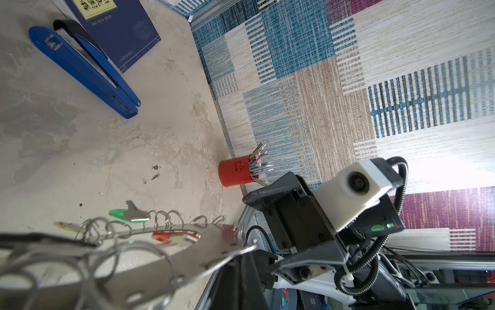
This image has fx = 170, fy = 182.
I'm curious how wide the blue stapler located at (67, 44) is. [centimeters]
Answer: My estimate is 6.2 cm.
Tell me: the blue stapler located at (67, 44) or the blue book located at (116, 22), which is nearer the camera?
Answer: The blue stapler.
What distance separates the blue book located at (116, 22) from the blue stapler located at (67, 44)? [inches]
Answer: Looks like 5.5 in.
